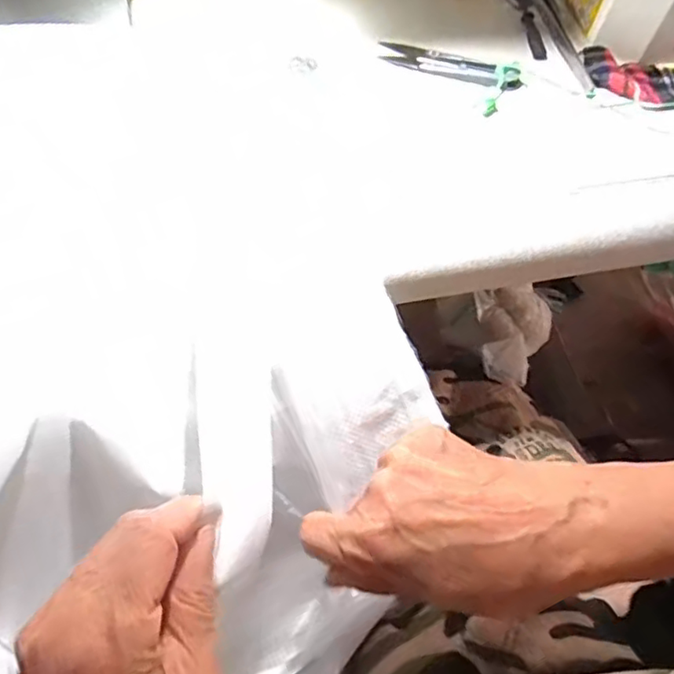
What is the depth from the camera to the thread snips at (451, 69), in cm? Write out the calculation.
Opposite edges: (378, 56), (522, 80)
Physical size across the view ≈ 10.1 cm
Size in pixels = √((522 − 378)² + (80 − 56)²) = 146 px
Focal length ≈ 600 px
Depth = focal length × physical size ÷ size in pixels = 600 × 10.1 ÷ 146 = 41.5 cm
